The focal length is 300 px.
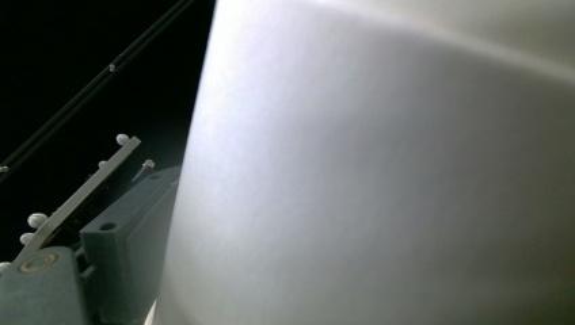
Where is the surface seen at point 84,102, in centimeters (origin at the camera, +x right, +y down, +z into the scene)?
(-66.6, -20.2, 96.6)

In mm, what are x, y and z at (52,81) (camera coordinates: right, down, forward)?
(-743, -259, 927)

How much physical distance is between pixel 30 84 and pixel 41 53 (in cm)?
10.6

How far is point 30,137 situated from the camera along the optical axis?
2.916ft

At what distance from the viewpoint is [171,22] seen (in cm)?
115.6

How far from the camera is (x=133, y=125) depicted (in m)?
1.064

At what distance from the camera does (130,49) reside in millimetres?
1061

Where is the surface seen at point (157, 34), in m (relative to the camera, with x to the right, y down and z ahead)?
(-0.491, -0.494, 1.120)

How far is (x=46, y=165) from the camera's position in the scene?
0.905 meters

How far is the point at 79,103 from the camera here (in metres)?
0.959

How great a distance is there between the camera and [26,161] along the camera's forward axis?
87.4 cm

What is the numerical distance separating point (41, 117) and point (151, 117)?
0.322 m

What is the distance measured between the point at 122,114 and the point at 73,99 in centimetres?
14.7

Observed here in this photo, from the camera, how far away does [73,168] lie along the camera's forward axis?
951mm

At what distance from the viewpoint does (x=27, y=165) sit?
0.876 metres
